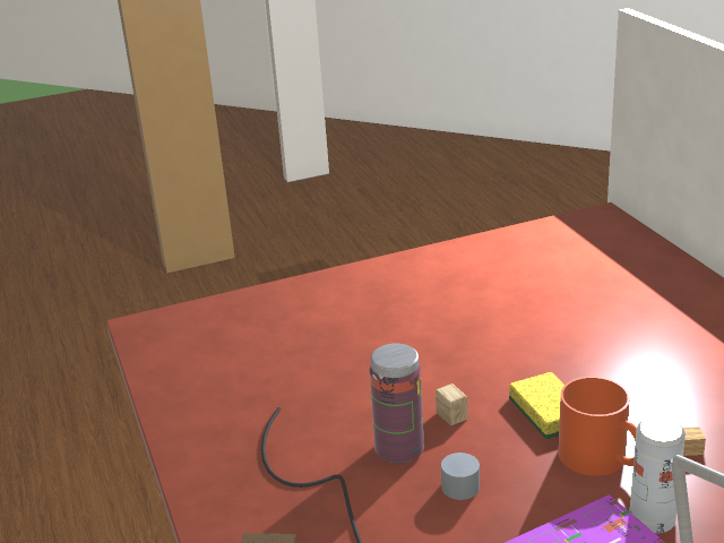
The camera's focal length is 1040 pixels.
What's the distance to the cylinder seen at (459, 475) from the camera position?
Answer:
Roughly 1.3 metres
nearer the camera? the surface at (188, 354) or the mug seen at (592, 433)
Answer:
The mug seen at (592, 433)
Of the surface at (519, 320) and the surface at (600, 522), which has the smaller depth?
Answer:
The surface at (600, 522)
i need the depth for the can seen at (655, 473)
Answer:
Roughly 1.2 metres
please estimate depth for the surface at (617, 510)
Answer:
Roughly 1.2 metres
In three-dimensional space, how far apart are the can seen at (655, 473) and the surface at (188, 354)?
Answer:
Roughly 0.8 metres
